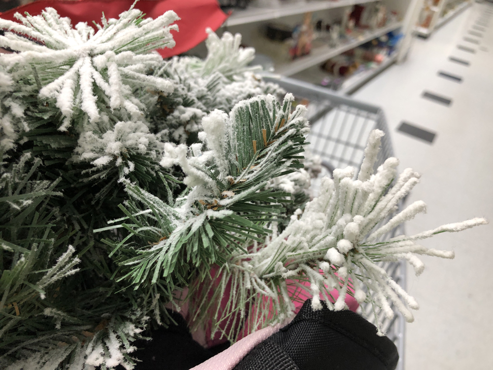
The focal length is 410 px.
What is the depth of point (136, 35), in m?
0.682
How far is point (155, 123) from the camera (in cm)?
74.6
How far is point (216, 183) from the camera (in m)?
0.658
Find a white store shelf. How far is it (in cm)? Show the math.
Pixel: (330, 52)
Edges: (275, 72), (401, 23)
Apparent size = √((401 - 275)² + (72 - 23)²) = 135 px
True size ≈ 75.0 cm
Distance from the camera = focal length × true size / apparent size = 410 × 75.0 / 135 = 227.8 cm
